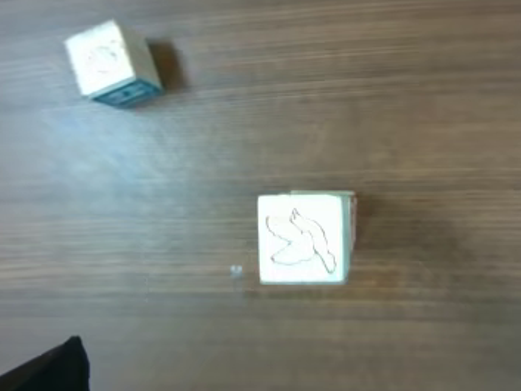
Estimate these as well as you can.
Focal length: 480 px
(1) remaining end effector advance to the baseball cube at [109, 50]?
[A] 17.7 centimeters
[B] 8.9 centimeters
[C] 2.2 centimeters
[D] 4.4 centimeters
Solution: A
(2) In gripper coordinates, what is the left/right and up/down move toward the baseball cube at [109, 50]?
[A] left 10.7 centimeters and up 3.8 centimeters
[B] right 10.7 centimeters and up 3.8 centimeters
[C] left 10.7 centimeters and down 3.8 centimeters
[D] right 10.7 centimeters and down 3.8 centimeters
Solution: A
